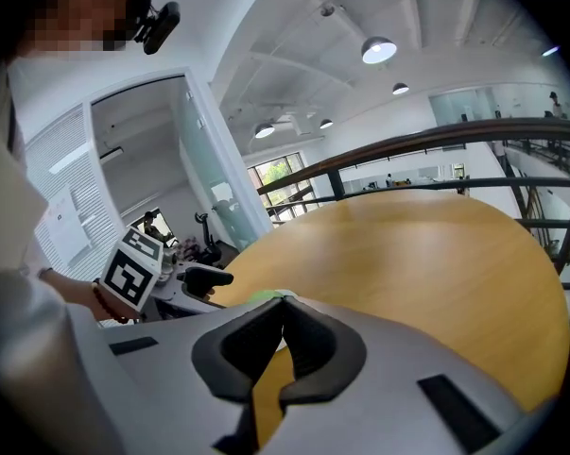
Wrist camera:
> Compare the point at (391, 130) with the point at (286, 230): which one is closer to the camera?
The point at (286, 230) is closest.
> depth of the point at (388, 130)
154.6 inches, roughly.
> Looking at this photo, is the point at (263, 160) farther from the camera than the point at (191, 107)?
Yes.
